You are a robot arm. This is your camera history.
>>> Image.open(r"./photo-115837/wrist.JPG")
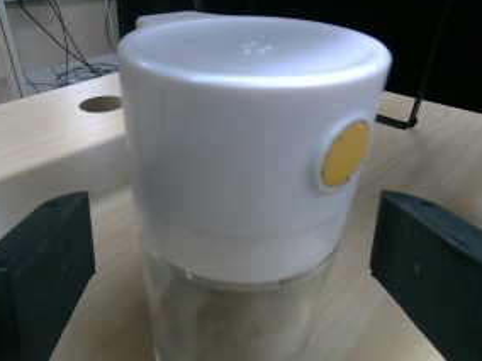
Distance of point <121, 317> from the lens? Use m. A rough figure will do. 0.21 m
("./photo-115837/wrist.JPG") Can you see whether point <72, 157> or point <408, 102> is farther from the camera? point <408, 102>
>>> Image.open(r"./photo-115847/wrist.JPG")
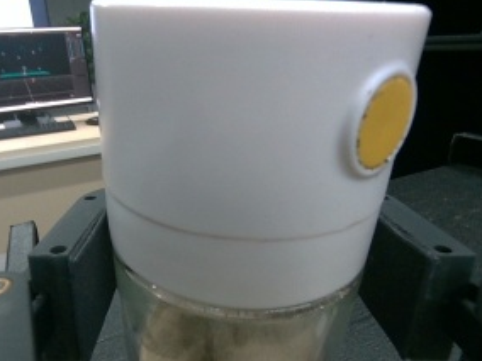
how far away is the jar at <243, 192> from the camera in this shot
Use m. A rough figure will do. 0.06 m
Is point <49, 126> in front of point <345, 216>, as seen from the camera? no
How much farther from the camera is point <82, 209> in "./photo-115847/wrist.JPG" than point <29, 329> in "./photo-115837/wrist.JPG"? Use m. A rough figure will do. 0.02 m
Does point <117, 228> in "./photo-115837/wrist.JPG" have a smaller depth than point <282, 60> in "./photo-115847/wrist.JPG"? no
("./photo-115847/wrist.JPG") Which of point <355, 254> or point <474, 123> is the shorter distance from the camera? point <355, 254>
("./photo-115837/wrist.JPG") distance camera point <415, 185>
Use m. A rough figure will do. 0.35 m
